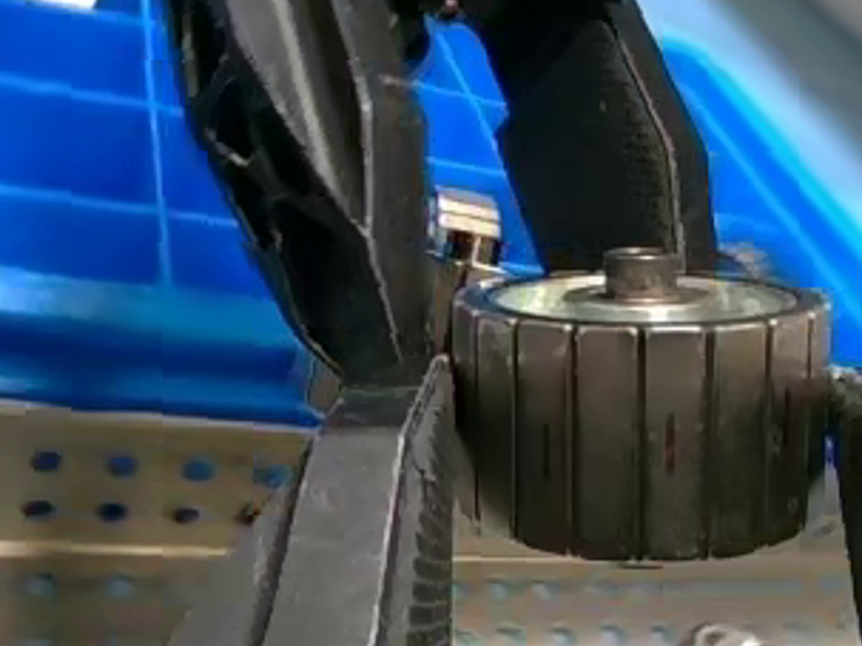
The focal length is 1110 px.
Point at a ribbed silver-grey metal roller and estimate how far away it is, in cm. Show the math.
Location: (635, 399)
Endpoints: (641, 251), (641, 559)
Span in the image = 559 − 251 = 308 px
Actual span ≈ 2.8 cm
Depth = focal length × actual span / span in the image = 1110 × 2.8 / 308 = 10.1 cm
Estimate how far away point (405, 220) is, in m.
0.11
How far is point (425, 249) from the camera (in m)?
0.11
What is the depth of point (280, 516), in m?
0.07
